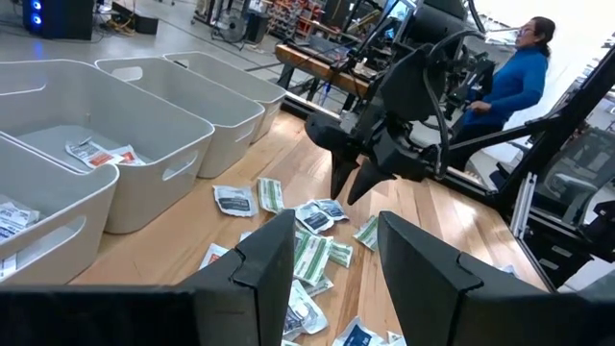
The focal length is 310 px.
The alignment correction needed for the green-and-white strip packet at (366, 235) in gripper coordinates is 6.6 cm right and 16.7 cm down.
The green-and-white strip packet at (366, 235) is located 32.8 cm from the end effector's fingertips.
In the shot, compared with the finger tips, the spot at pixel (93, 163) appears higher.
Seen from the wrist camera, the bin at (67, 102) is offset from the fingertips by 29.2 cm left.
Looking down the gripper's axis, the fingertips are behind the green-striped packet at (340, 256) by 21.8 cm.
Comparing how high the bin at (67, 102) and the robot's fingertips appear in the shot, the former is higher.
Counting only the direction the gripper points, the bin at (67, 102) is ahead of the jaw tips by 26.7 cm.
